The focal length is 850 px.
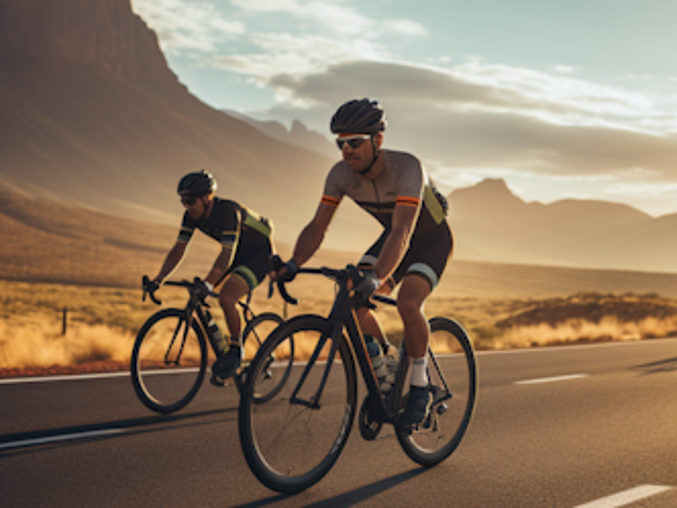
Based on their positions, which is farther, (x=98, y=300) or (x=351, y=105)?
(x=98, y=300)

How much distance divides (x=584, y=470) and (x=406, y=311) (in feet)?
5.57

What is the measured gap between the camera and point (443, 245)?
591 centimetres

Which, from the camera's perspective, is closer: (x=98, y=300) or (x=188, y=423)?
(x=188, y=423)

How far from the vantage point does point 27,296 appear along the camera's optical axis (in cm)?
5051

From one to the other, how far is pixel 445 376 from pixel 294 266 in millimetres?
2159

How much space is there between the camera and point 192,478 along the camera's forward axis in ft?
18.2

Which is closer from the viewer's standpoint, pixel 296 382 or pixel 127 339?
pixel 296 382

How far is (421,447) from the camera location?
5.88 meters

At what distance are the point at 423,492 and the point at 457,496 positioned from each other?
0.72 ft

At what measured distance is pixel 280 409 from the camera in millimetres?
5180

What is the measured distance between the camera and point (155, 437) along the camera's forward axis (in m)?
6.88

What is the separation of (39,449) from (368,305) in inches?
107

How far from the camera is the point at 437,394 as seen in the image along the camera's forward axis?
5.91m

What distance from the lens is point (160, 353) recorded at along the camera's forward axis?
9.17 meters

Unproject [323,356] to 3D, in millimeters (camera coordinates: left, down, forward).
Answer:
(89, 635, 5329)

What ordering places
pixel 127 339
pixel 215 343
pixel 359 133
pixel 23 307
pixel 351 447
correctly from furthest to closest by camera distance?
1. pixel 23 307
2. pixel 127 339
3. pixel 215 343
4. pixel 351 447
5. pixel 359 133

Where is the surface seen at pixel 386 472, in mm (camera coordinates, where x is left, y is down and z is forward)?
(-324, 1464, 5694)

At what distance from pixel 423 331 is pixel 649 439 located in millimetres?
2587

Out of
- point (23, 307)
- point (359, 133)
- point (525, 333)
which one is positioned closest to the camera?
point (359, 133)

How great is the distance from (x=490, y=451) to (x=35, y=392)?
17.3ft

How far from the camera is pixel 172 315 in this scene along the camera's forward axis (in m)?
8.70

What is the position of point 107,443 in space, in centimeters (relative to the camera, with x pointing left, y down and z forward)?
(172, 142, 662)
